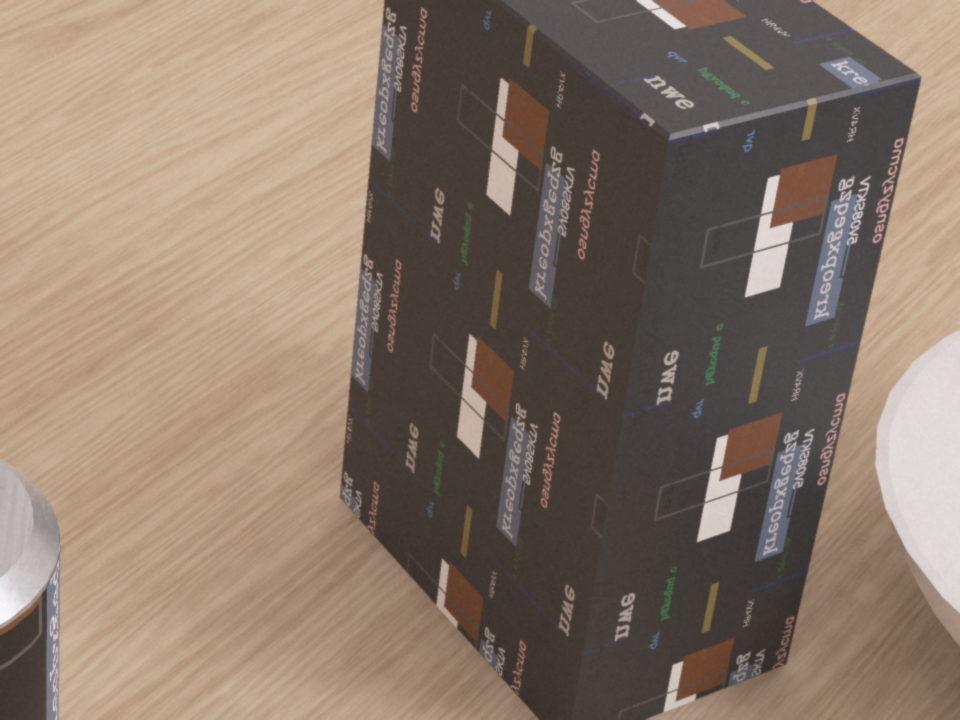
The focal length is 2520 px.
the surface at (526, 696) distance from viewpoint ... 55.7 centimeters.
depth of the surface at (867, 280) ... 51.7 centimeters.
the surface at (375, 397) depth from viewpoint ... 58.3 centimeters.
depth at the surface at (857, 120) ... 48.7 centimeters.
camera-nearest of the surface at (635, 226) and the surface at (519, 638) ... The surface at (635, 226).
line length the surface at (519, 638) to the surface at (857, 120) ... 14.2 centimeters.
